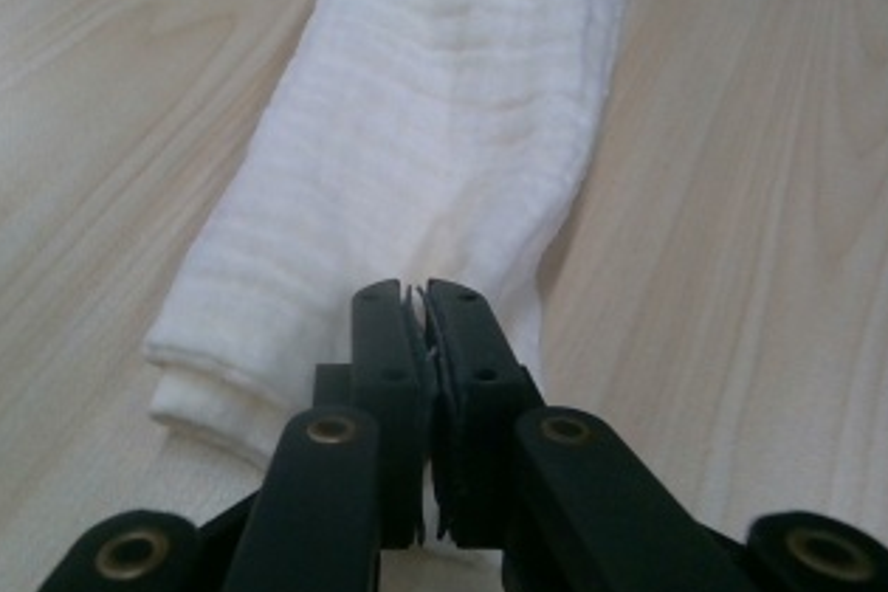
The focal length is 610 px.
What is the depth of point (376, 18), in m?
0.167
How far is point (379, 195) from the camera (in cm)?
13.0
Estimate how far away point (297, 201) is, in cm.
12.1
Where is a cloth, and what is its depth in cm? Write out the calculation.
Position in the image: (410, 173)
Endpoints: (247, 163), (551, 237)
Apparent size = √((551 - 247)² + (237 - 163)²) = 313 px
Physical size ≈ 6.7 cm
Distance = focal length × physical size / apparent size = 610 × 6.7 / 313 = 13.1 cm
